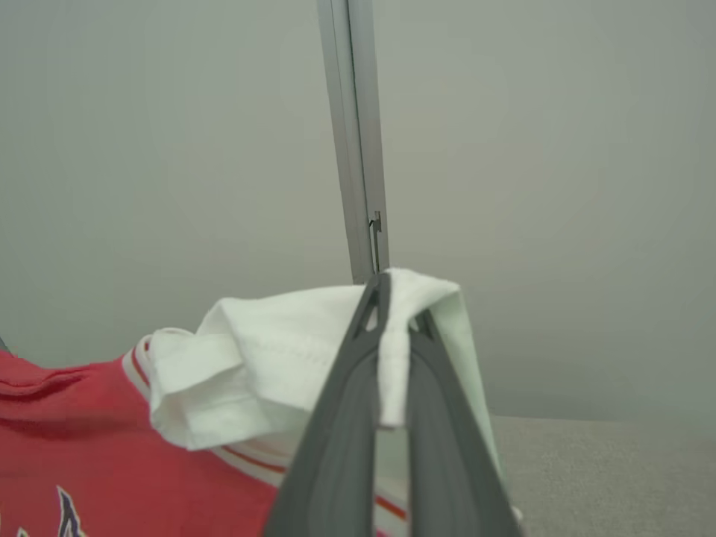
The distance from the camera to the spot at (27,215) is 75.6 cm.
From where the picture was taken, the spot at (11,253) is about 81.7 cm away.
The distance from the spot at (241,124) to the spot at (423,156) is 27.9 cm.
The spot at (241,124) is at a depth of 56.6 cm.
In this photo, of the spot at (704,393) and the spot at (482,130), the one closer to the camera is the spot at (482,130).
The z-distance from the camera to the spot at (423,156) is 51.5 cm.
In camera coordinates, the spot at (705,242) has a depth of 45.5 cm.
